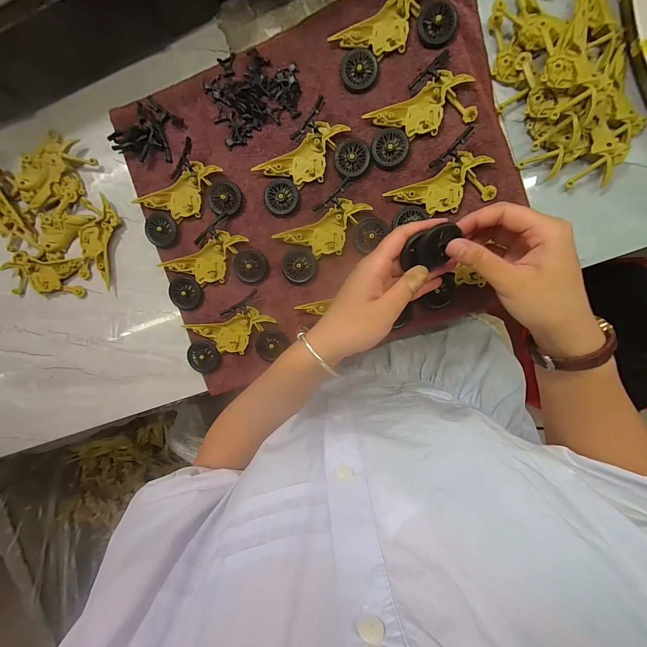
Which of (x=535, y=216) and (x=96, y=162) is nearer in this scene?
(x=535, y=216)

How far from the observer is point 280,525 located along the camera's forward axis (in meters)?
0.18

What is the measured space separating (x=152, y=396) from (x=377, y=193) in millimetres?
356

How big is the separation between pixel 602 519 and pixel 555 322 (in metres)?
0.12

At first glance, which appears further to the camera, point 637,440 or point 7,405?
point 7,405

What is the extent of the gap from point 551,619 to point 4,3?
0.54 metres

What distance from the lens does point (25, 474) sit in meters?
0.54

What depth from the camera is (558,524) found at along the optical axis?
0.15 meters

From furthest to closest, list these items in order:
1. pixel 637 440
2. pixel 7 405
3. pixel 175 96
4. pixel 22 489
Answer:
pixel 22 489, pixel 7 405, pixel 175 96, pixel 637 440

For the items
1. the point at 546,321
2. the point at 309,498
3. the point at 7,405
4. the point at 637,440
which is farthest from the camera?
the point at 7,405

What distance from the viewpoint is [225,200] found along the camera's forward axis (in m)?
0.32

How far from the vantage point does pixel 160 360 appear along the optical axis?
359 mm

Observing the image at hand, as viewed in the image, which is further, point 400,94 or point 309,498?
point 400,94

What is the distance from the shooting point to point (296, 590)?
15.4 centimetres

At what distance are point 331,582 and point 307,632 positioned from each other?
0.02 metres

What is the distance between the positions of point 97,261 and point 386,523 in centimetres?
39.7

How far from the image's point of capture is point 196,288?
0.34m

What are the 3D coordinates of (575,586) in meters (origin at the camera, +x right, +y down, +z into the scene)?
(0.114, 0.119, 0.134)

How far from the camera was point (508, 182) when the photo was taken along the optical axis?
30.0 centimetres

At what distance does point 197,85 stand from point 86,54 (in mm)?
216

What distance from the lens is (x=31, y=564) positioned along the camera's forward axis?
0.53 m

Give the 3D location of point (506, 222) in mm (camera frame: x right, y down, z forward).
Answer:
(138, -76, 223)

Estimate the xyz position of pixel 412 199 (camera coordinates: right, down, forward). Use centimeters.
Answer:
(9.2, -12.9, 30.7)
